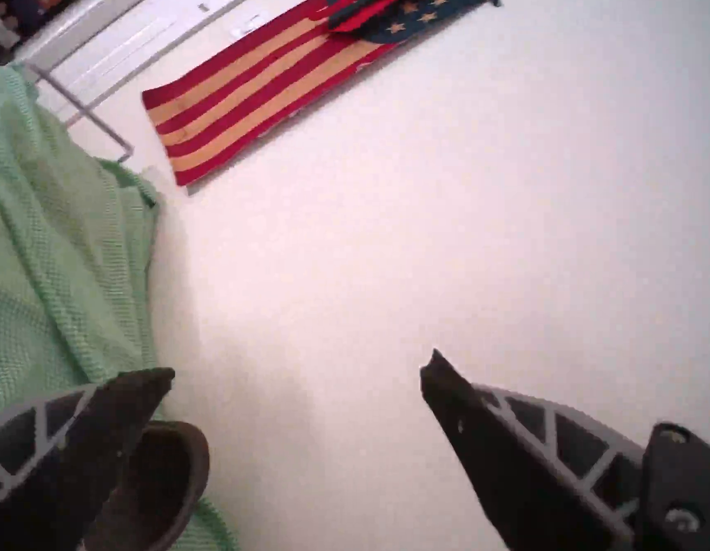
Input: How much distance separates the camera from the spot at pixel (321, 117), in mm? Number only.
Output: 719
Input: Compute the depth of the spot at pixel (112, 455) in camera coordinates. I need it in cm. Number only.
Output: 7.8
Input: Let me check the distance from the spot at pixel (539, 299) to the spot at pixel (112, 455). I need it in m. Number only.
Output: 0.495
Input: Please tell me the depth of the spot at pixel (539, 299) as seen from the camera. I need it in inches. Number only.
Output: 19.3
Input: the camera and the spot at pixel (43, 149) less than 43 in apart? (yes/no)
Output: Yes.
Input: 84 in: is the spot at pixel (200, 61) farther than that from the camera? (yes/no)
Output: No.
